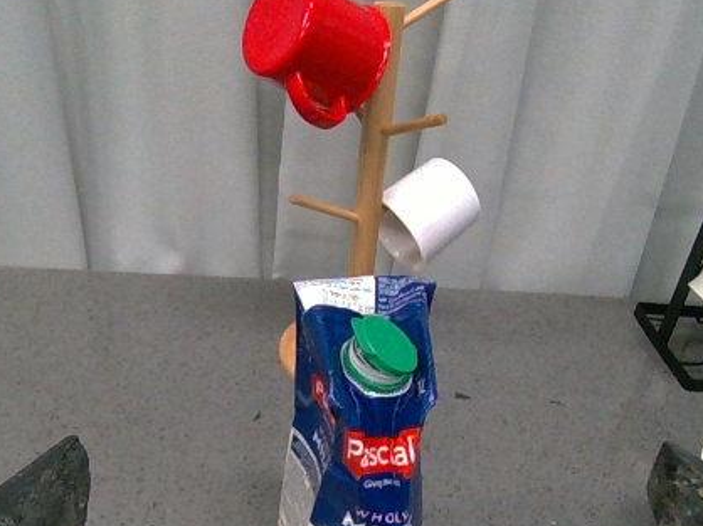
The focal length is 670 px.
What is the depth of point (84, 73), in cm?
61.8
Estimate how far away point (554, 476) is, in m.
0.496
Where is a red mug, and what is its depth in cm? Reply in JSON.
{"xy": [320, 42], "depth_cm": 40.0}
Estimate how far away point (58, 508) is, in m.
0.087
